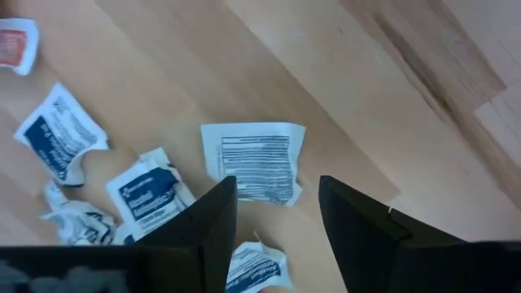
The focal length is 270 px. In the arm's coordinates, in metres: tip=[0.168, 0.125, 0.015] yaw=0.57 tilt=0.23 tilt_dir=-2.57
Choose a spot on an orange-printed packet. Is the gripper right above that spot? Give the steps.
Orange-printed packet: at (19, 28)
Going straight down, the gripper lands at: (292, 165)
Offset right in the picture ~ -0.138 m
Offset up in the picture ~ 0.064 m
Picture right, in the arm's axes = (cos(yaw), sin(yaw)) = (cos(0.57), sin(0.57)) = (0.842, 0.540)
Picture up, in the arm's axes = (-sin(yaw), cos(yaw)) = (-0.540, 0.842)
Move = offset right * picture right + offset up * picture up = -0.138 * (0.842, 0.540) + 0.064 * (-0.540, 0.842) = (-0.151, -0.021) m
Goal = tip + move = (0.168, 0.125) + (-0.151, -0.021) = (0.017, 0.104) m
Length of the move = sqrt((-0.151)**2 + (-0.021)**2) = 0.152 m
Lined up (within 0.02 m)? 0.152 >= 0.02, so no
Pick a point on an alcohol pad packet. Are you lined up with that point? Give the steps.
Alcohol pad packet: at (252, 150)
Going straight down, the gripper lands at: (292, 165)
Offset right in the picture ~ -0.020 m
Offset up in the picture ~ 0.007 m
Picture right, in the arm's axes = (cos(yaw), sin(yaw)) = (cos(0.57), sin(0.57)) = (0.842, 0.540)
Picture up, in the arm's axes = (-sin(yaw), cos(yaw)) = (-0.540, 0.842)
Move = offset right * picture right + offset up * picture up = -0.020 * (0.842, 0.540) + 0.007 * (-0.540, 0.842) = (-0.021, -0.005) m
Goal = tip + move = (0.168, 0.125) + (-0.021, -0.005) = (0.147, 0.120) m
Length of the move = sqrt((-0.021)**2 + (-0.005)**2) = 0.022 m
Lined up (within 0.02 m)? 0.022 >= 0.02, so no
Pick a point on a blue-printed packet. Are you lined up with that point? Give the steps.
Blue-printed packet: at (60, 133)
Going straight down, the gripper lands at: (292, 165)
Offset right in the picture ~ -0.130 m
Offset up in the picture ~ 0.010 m
Picture right, in the arm's axes = (cos(yaw), sin(yaw)) = (cos(0.57), sin(0.57)) = (0.842, 0.540)
Picture up, in the arm's axes = (-sin(yaw), cos(yaw)) = (-0.540, 0.842)
Move = offset right * picture right + offset up * picture up = -0.130 * (0.842, 0.540) + 0.010 * (-0.540, 0.842) = (-0.115, -0.062) m
Goal = tip + move = (0.168, 0.125) + (-0.115, -0.062) = (0.053, 0.063) m
Length of the move = sqrt((-0.115)**2 + (-0.062)**2) = 0.131 m
Lined up (within 0.02 m)? 0.131 >= 0.02, so no
